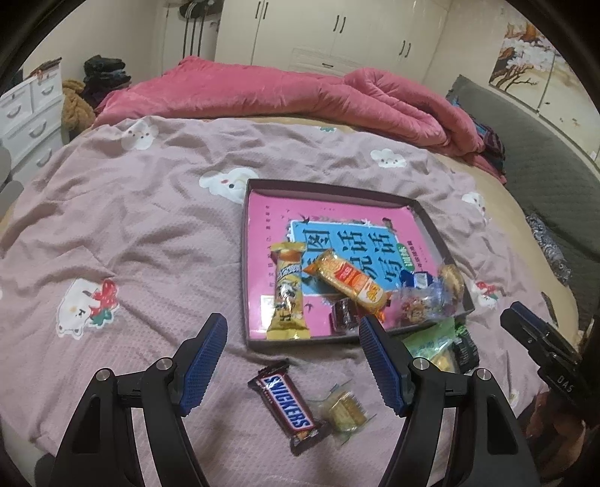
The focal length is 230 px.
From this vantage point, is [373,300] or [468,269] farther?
[468,269]

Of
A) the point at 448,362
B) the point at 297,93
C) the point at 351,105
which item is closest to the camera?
the point at 448,362

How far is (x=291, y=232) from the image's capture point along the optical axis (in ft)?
0.99

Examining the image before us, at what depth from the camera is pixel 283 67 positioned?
71.37 inches

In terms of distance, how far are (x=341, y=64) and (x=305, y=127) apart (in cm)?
223.6

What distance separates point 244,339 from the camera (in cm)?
19.7

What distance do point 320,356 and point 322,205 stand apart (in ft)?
0.74

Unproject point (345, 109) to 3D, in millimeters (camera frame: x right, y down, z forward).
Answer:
(161, -471, 621)

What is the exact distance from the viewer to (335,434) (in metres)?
0.16

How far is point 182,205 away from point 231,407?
0.791ft

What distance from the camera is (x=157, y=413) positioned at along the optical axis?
0.158ft

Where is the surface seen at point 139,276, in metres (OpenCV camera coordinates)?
(-0.173, 0.022, 0.214)

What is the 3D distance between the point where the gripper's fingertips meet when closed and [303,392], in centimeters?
10.1

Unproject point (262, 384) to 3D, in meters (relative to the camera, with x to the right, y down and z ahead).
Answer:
(-0.027, 0.105, 0.169)

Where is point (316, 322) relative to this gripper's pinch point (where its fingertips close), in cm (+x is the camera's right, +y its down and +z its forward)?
(2.2, 3.2, 9.9)

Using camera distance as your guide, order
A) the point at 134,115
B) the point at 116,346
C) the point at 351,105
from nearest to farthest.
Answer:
the point at 116,346 < the point at 134,115 < the point at 351,105

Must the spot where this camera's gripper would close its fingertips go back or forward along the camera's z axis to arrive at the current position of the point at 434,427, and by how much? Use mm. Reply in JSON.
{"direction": "back", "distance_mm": 88}

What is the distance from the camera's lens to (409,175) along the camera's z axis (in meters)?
0.46

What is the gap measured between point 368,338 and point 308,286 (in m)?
0.16

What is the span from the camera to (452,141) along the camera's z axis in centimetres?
83.2

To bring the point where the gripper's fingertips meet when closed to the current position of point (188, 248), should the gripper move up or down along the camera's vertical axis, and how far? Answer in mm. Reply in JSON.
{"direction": "up", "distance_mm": 45}

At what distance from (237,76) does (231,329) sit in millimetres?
784

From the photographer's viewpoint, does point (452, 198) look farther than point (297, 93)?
No

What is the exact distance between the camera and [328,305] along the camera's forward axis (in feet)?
0.80

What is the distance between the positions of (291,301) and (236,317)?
0.06 metres

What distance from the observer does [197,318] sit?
7.78 inches

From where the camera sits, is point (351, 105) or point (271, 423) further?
point (351, 105)
